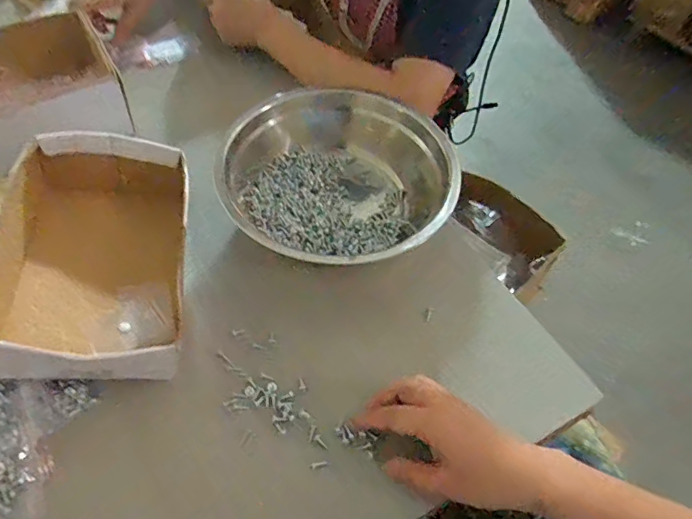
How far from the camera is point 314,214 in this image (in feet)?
1.760

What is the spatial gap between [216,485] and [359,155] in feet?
1.269

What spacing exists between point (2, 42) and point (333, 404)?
61.7 cm

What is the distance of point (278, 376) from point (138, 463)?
138 mm

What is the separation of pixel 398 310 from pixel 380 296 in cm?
2.3

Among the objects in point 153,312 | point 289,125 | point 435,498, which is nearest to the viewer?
point 435,498

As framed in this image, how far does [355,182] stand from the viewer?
588 millimetres

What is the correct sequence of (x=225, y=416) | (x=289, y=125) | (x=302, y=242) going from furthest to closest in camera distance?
(x=289, y=125) > (x=302, y=242) > (x=225, y=416)

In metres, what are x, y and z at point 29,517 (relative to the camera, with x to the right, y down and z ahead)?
(-0.247, 0.201, 0.353)

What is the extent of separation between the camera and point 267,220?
20.59 inches

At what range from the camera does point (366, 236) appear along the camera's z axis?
1.722 feet

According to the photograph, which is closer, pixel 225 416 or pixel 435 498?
pixel 435 498

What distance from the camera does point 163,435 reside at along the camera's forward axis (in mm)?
404

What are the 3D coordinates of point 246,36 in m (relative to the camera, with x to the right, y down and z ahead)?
(-0.145, -0.323, 0.686)

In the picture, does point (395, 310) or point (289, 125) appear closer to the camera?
point (395, 310)

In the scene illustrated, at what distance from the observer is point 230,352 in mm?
446

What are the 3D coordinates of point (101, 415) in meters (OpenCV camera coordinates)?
(-0.213, 0.136, 0.401)

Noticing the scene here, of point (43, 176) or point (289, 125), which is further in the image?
point (289, 125)

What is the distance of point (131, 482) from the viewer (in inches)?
15.19

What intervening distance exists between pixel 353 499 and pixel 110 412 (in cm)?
22.0

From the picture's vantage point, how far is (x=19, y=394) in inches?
15.19

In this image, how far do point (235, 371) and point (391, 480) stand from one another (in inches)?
6.41

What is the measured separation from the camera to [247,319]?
46.6 centimetres
